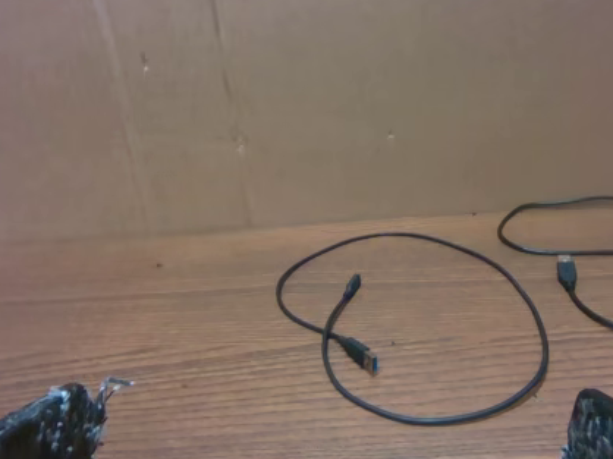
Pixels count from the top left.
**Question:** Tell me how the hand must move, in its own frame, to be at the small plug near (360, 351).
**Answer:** right 1.4 centimeters; down 17.3 centimeters; forward 24.1 centimeters

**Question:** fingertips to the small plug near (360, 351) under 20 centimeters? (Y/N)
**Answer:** N

